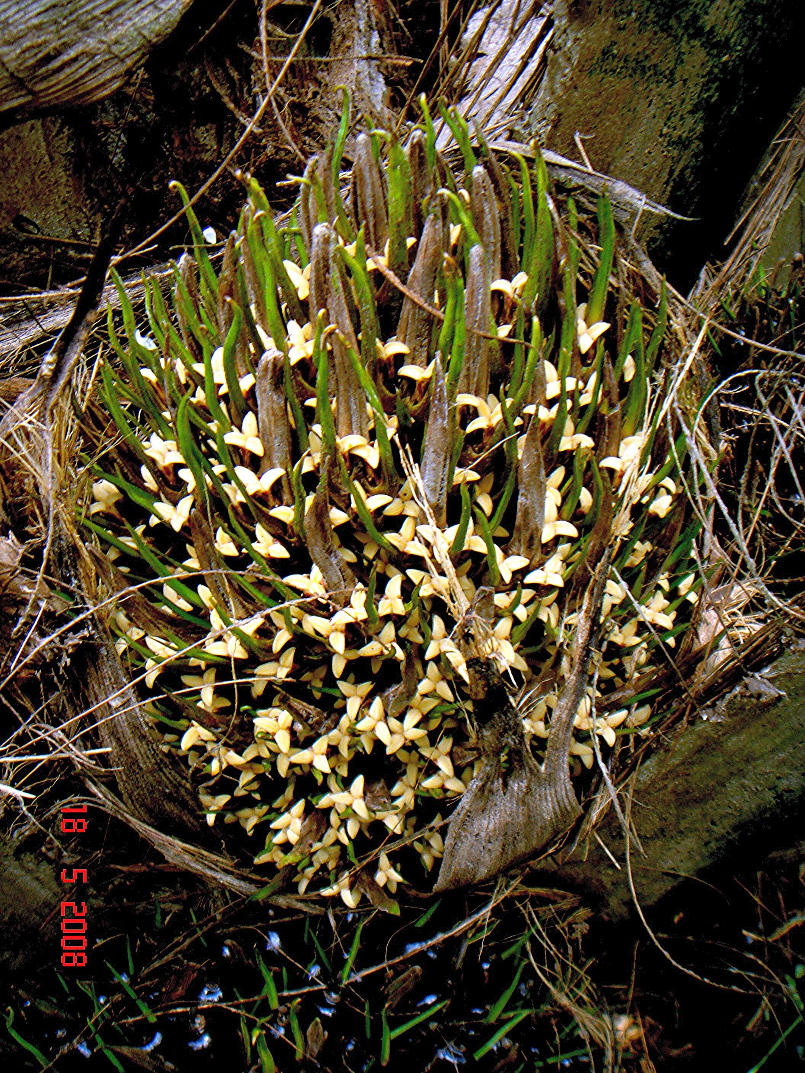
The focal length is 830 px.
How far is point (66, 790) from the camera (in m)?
0.381
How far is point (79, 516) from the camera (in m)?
0.320
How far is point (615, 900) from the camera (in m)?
0.350
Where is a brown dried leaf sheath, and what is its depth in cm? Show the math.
Location: (514, 775)
Opposite edges: (466, 884), (608, 553)
Apparent span = √((608 − 466)² + (884 − 553)²) = 360 px
Real span ≈ 13.0 cm
Distance = focal length × real span / apparent span = 830 × 13.0 / 360 = 30.0 cm
